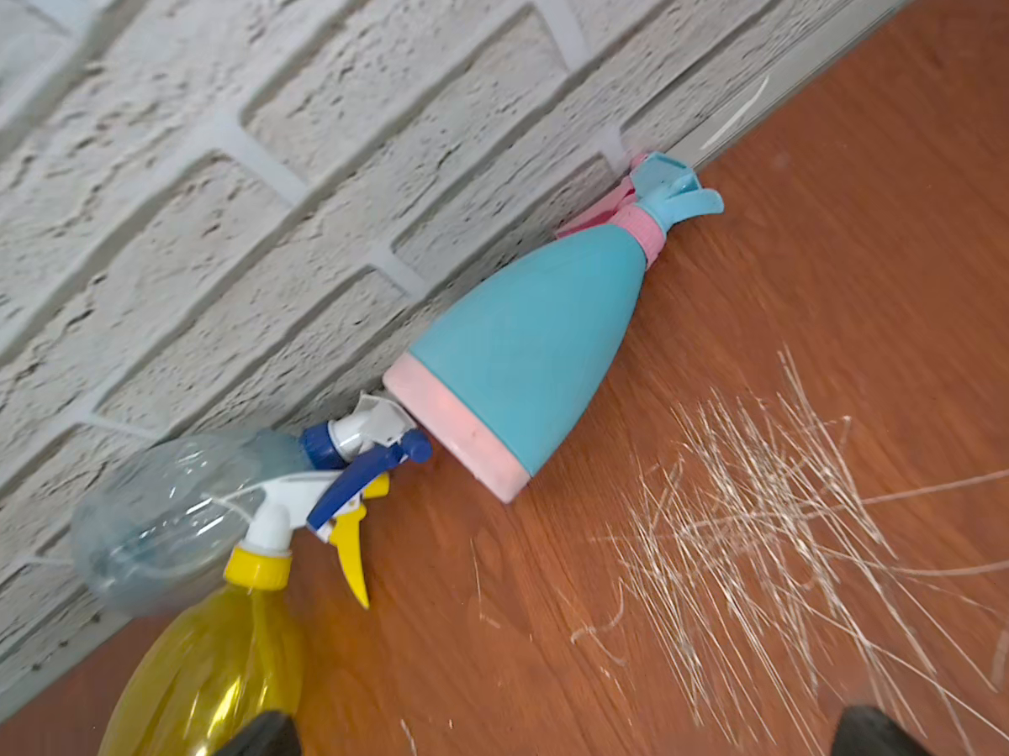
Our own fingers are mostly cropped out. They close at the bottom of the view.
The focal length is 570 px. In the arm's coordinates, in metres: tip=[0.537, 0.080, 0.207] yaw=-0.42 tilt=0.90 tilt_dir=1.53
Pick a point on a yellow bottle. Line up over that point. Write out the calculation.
Yellow bottle: pixel (221, 669)
Going straight down, the gripper lands at: (750, 681)
Gap right in the image ≈ -0.258 m
Gap up in the image ≈ 0.000 m
Image right, in the arm's axes = (cos(yaw), sin(yaw)) = (cos(-0.42), sin(-0.42)) = (0.913, -0.408)
Image up, in the arm's axes = (-sin(yaw), cos(yaw)) = (0.408, 0.913)
Move = gap right * image right + gap up * image up = -0.258 * (0.913, -0.408) + 0.000 * (0.408, 0.913) = (-0.236, 0.105) m
Target = tip + move = (0.537, 0.080) + (-0.236, 0.105) = (0.301, 0.185) m
Distance to move = sqrt((-0.236)^2 + 0.105^2) = 0.258 m
Lined up to begin with (within 0.02 m)? 0.258 >= 0.02, so no
